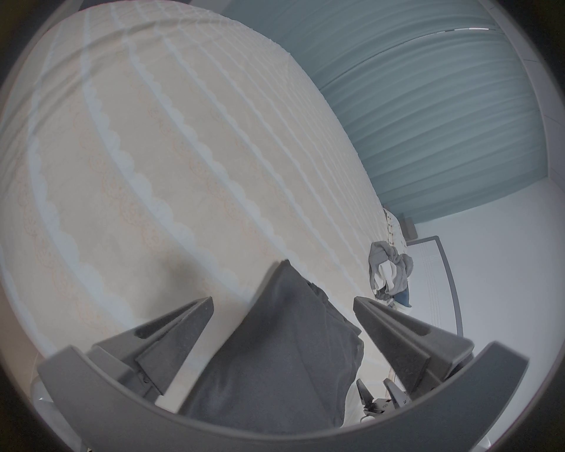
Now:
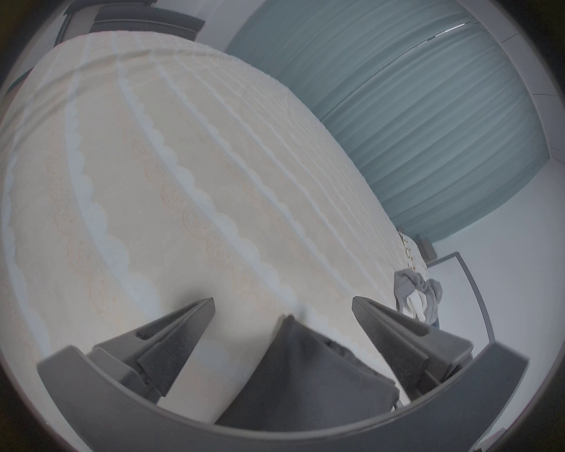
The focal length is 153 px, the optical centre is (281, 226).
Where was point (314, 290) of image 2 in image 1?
[298, 242]
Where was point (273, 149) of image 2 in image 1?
[272, 124]
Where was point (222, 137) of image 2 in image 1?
[230, 115]
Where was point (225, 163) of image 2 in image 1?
[234, 139]
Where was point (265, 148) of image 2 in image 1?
[265, 123]
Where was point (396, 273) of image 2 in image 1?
[373, 243]
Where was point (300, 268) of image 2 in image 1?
[288, 225]
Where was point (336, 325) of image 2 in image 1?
[313, 272]
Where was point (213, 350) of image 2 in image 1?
[230, 276]
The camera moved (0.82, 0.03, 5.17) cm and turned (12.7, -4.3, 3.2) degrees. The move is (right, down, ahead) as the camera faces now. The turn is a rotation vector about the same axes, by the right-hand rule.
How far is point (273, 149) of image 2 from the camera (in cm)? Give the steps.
Match in image 1: (272, 124)
Lens distortion: too large to triangulate
Estimated depth ≈ 24.5 cm
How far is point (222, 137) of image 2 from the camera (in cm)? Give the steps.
Match in image 1: (230, 115)
Lens distortion: too large to triangulate
Estimated depth ≈ 17.2 cm
